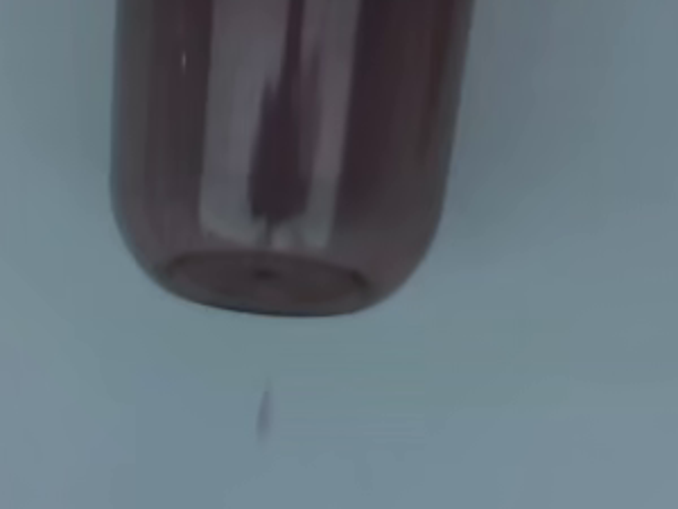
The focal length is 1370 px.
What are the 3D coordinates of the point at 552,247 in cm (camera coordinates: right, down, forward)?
(4.6, -0.1, 29.5)

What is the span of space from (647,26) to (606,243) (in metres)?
0.05

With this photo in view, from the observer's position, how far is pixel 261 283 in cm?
24.1

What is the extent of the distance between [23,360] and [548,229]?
11.6 centimetres

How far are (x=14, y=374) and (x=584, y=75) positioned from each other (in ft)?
0.45

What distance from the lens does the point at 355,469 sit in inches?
11.82

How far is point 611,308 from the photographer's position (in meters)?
0.30

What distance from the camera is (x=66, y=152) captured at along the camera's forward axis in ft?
0.94

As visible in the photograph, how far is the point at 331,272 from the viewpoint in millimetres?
243

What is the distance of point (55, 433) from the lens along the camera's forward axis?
294mm

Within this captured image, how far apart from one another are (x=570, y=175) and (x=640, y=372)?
1.83 inches

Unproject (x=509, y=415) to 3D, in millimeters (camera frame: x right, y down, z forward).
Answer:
(37, 35, 301)

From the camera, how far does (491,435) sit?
301mm

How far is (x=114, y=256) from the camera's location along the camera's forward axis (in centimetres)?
29.0

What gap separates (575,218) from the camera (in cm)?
29.4

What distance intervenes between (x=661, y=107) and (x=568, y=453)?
0.08m

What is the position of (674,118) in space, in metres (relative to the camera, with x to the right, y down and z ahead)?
(0.070, -0.028, 0.293)
